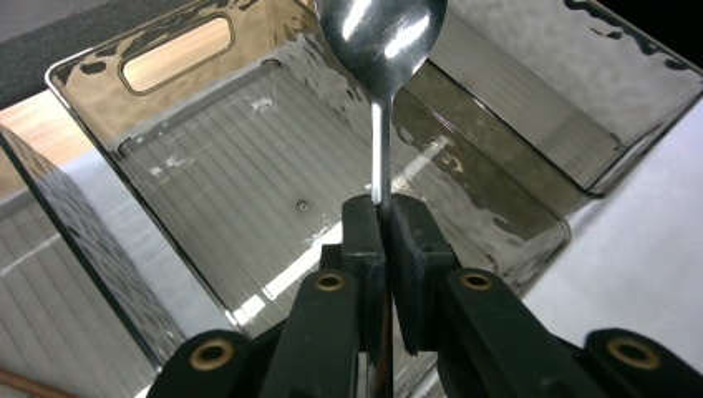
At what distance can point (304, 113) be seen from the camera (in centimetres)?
29.5

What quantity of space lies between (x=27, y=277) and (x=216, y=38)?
7.90 inches

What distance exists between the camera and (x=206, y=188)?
257mm

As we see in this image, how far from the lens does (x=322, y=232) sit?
0.25 meters

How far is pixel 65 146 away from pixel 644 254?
438 mm

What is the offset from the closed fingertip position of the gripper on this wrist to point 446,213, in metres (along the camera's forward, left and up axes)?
(0.149, -0.060, -0.003)

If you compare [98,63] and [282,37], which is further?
[282,37]

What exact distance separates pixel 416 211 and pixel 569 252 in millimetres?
228

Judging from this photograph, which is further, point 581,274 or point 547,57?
point 547,57

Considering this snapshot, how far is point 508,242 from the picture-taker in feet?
0.75

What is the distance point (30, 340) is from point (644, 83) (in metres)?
0.45

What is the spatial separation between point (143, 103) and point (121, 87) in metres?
0.02

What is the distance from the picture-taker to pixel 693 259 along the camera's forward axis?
0.27 meters

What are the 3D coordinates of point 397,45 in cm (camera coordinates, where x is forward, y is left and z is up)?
(8.5, -1.1, 3.7)

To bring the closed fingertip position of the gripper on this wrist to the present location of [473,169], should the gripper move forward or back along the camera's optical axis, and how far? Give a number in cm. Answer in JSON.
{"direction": "forward", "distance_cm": 10.0}

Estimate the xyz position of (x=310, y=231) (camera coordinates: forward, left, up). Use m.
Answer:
(0.250, 0.028, -0.022)

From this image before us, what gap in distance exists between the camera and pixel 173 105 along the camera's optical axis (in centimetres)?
27.8

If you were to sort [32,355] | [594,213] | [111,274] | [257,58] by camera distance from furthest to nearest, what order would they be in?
1. [257,58]
2. [594,213]
3. [32,355]
4. [111,274]

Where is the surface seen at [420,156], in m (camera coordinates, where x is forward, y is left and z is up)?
(0.253, -0.048, 0.030)

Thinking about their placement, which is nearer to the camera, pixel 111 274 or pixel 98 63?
pixel 111 274

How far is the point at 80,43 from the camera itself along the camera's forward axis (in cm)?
110.2

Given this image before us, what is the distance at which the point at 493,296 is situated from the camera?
0.214 ft

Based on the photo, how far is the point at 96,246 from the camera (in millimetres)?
188

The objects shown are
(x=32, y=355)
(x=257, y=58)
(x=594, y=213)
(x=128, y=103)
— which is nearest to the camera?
(x=32, y=355)

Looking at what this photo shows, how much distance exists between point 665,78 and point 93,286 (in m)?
0.42

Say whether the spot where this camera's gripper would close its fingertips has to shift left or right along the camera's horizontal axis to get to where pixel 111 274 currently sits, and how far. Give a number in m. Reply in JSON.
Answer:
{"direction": "left", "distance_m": 0.127}

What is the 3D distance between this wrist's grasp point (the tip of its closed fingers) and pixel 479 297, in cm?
5.2
